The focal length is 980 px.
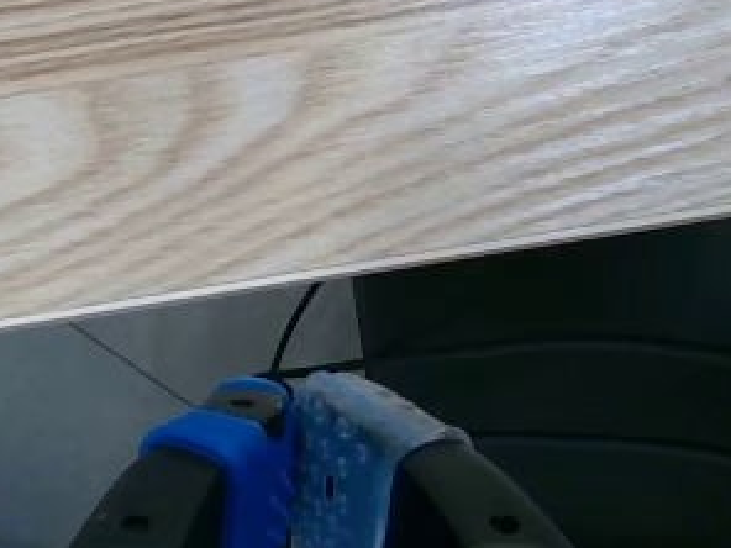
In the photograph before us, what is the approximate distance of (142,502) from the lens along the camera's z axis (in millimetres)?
90

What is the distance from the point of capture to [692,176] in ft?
0.516

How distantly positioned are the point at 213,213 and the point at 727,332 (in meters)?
0.300

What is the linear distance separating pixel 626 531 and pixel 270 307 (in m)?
0.530

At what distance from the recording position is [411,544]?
9.6 cm

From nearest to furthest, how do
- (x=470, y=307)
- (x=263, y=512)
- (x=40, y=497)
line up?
(x=263, y=512) < (x=470, y=307) < (x=40, y=497)

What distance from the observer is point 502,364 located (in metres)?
0.390

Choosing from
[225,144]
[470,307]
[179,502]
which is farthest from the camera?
[470,307]

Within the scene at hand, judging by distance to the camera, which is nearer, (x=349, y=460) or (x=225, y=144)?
(x=349, y=460)

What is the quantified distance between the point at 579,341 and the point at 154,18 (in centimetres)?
27.5

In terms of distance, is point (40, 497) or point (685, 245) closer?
point (685, 245)

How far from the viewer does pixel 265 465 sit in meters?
0.110

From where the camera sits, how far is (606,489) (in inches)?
15.43

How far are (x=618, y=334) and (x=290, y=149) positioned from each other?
0.886 ft

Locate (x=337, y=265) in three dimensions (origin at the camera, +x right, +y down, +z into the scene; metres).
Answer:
(-0.005, -0.001, 0.150)

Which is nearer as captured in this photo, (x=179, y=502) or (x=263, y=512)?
(x=179, y=502)

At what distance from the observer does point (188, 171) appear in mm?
148

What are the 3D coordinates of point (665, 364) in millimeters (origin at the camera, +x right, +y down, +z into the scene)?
(115, 36, 396)

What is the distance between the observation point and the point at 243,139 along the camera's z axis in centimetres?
14.9

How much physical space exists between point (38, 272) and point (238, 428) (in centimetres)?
5.5

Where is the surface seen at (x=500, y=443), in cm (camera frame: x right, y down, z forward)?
(5.2, 6.7, 38.7)

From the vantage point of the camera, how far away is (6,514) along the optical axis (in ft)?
2.785

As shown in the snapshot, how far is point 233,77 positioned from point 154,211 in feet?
0.077
